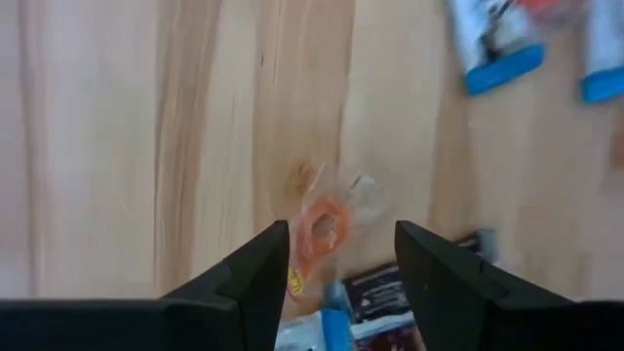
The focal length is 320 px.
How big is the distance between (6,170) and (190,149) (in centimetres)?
8.1

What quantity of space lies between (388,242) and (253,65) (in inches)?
4.11

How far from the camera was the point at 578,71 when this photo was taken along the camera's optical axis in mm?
149

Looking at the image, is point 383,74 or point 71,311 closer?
point 71,311

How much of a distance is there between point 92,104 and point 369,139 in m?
0.12

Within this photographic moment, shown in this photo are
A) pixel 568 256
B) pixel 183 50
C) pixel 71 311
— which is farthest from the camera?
pixel 568 256

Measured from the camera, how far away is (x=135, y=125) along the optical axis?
14.0 cm

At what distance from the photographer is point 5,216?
14.1 cm

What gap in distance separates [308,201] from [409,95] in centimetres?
6.8

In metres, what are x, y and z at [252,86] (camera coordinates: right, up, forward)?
(-0.028, 0.041, 0.142)

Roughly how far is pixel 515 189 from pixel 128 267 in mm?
191

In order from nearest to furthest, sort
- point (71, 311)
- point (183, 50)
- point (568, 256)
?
point (71, 311) < point (183, 50) < point (568, 256)

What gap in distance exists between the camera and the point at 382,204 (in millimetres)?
152

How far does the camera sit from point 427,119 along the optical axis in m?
0.15

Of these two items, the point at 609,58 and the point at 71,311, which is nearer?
the point at 71,311

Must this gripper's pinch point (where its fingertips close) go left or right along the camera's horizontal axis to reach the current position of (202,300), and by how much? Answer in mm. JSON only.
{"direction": "left", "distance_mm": 30}

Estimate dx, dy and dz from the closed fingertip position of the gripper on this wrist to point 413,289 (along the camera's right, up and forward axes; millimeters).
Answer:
(18, -13, -19)

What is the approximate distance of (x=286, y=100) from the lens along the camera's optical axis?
0.470ft

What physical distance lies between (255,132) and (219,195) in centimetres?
3.4

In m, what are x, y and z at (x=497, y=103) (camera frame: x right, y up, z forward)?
(0.087, 0.036, 0.149)

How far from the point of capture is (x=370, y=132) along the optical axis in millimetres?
148

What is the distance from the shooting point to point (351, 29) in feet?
0.46

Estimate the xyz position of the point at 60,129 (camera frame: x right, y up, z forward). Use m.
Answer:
(-0.112, 0.022, 0.138)

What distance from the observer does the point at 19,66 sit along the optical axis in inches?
5.28

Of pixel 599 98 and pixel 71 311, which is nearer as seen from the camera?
pixel 71 311

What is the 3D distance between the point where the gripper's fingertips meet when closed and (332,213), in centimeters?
4.2

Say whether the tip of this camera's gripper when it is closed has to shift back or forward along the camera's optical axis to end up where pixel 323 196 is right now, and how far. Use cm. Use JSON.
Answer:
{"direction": "forward", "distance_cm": 4.0}
